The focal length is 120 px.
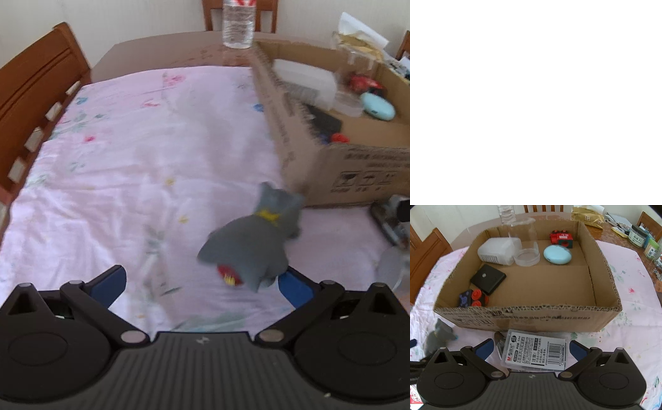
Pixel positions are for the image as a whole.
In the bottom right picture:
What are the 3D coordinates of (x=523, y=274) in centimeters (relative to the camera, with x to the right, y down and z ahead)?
(-1.6, -7.5, 21.4)

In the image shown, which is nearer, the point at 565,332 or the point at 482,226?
the point at 565,332

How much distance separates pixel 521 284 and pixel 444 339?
0.585 feet

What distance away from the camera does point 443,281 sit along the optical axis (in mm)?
274

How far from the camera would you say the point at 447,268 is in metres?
0.302

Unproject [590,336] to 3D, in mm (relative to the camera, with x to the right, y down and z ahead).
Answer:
(92, 37, 166)

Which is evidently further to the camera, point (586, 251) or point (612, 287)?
point (586, 251)

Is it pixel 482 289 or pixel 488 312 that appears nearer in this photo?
pixel 488 312

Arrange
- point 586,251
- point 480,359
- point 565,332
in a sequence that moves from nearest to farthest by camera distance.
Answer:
point 480,359 < point 565,332 < point 586,251

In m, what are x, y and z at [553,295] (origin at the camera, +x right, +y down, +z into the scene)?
(0.034, -0.029, 0.188)

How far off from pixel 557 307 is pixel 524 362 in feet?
0.258

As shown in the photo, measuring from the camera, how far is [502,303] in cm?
19.6

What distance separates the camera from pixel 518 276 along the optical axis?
21.2 cm

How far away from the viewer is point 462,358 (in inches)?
3.00

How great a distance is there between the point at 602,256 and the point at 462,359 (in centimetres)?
20.6

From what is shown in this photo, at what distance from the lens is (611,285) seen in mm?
115

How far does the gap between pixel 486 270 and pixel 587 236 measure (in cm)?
21.8

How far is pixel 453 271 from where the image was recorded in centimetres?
17.2

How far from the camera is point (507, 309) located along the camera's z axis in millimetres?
113

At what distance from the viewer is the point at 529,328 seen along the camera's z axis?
0.161 meters

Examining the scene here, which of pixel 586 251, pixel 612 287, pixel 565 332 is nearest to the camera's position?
pixel 612 287

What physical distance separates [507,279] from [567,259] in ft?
0.397

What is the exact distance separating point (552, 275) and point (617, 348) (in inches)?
6.44
